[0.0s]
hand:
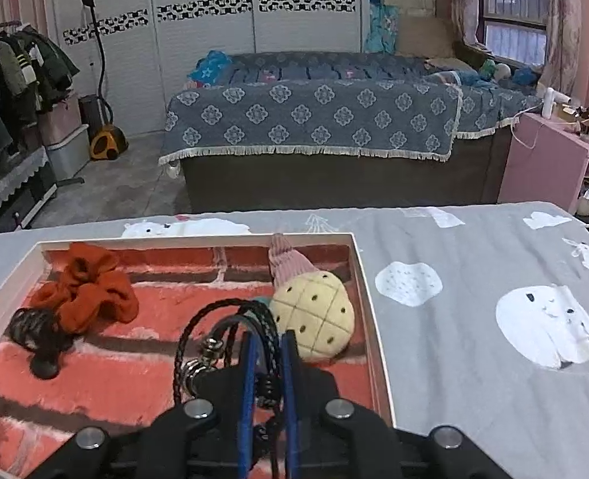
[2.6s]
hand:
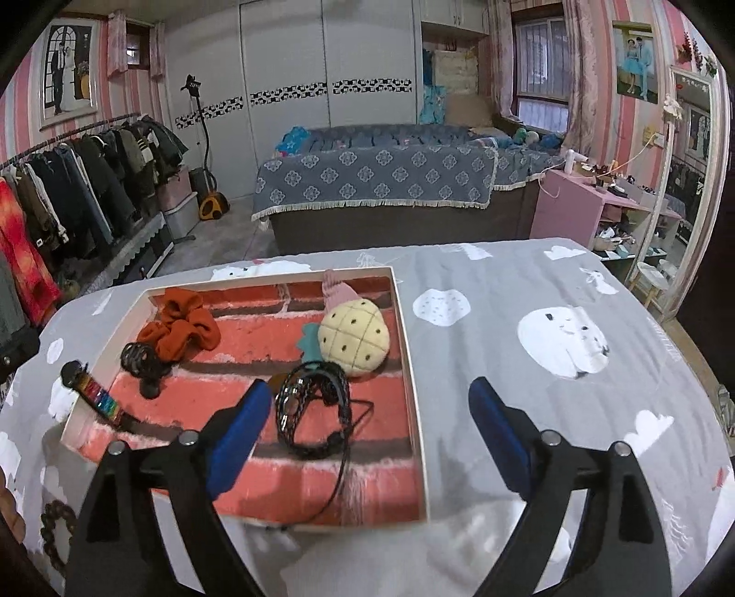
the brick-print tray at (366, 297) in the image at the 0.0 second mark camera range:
248 millimeters.
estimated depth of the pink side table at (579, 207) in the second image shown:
1181 millimeters.
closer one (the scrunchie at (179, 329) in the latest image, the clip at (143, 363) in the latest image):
The clip.
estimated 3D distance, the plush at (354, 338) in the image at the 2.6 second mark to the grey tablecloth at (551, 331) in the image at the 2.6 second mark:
198 millimeters.
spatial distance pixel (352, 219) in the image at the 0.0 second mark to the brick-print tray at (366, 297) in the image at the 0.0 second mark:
154 millimeters.
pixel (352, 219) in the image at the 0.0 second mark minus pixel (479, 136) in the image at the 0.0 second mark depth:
-1126 millimeters.
